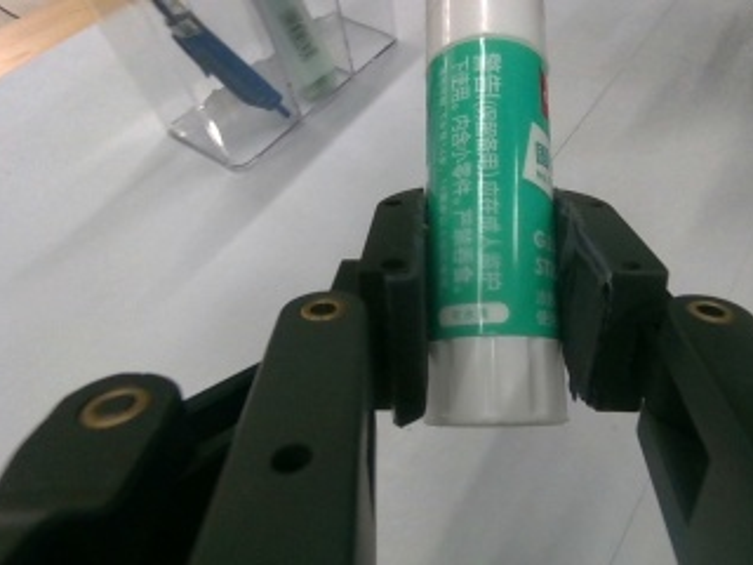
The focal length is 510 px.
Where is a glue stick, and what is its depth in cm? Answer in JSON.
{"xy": [497, 370], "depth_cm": 8.6}
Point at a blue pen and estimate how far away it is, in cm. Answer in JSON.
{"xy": [203, 45], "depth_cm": 19.7}
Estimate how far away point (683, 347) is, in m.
0.072
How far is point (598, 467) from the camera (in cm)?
16.3
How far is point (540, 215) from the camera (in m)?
0.091
